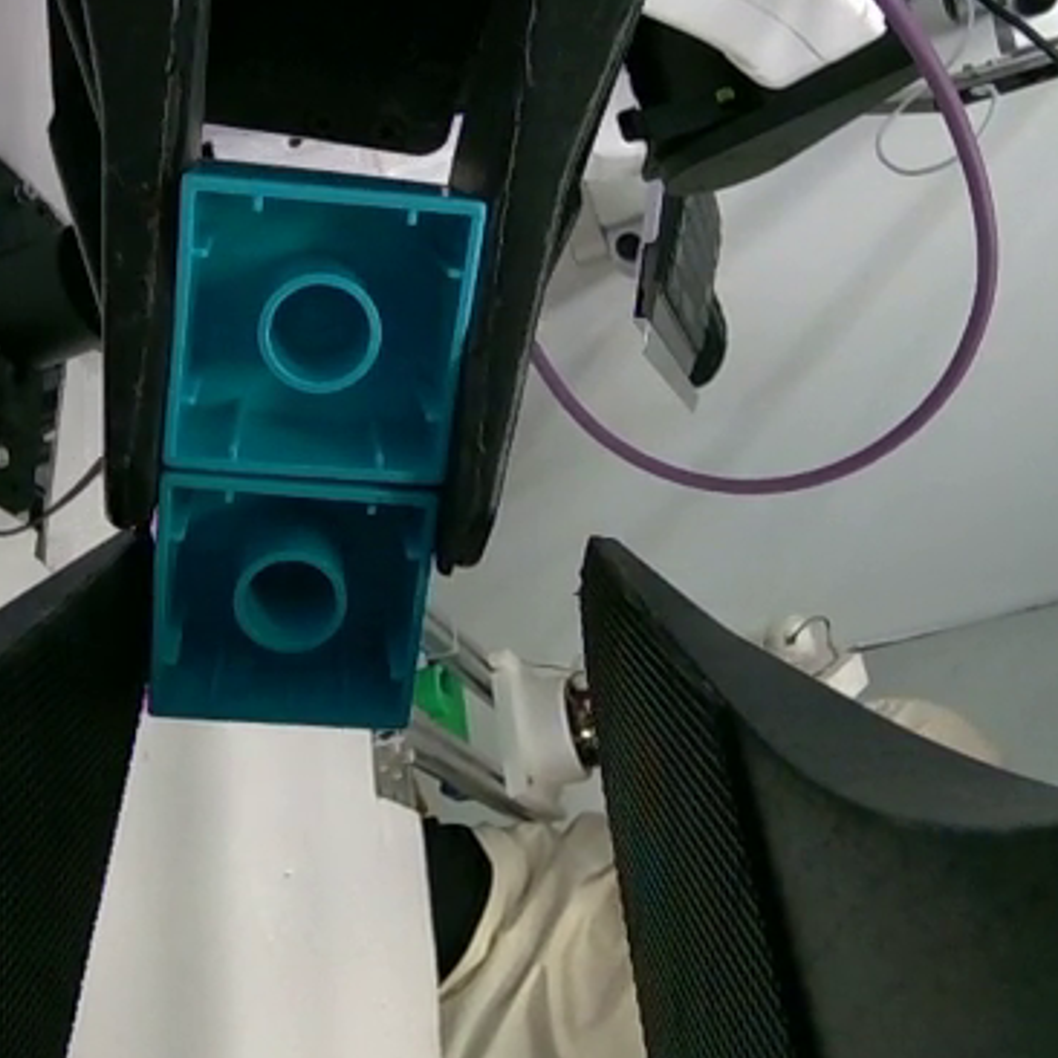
**Question:** What's the grasp width for the small teal brick at 328,287?
**Answer:** about 3.0 cm

